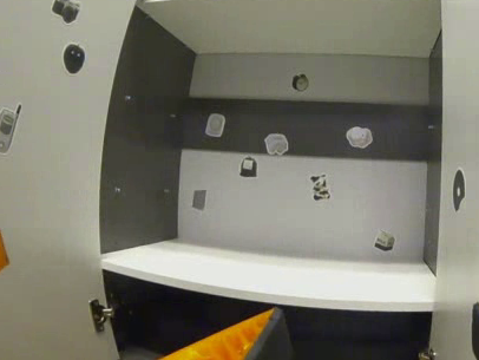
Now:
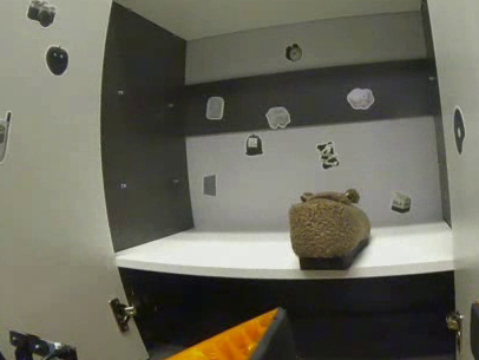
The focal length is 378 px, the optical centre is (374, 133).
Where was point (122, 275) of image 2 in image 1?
[104, 277]
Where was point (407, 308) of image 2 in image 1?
[380, 341]
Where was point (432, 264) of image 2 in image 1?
[409, 304]
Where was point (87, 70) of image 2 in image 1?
[101, 72]
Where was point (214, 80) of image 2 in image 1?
[218, 97]
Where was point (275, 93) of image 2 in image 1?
[277, 120]
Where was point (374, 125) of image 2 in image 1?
[368, 164]
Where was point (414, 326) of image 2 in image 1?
[386, 357]
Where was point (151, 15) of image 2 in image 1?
[168, 24]
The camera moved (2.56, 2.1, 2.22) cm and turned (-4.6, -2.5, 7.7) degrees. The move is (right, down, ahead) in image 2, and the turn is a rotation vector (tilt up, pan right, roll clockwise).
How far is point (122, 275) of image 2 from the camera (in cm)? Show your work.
Same point in image 1: (104, 277)
Lens distortion: too large to triangulate
Depth ≈ 43.8 cm
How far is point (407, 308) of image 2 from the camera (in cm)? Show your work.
Same point in image 1: (380, 341)
Lens distortion: too large to triangulate
Depth ≈ 66.2 cm
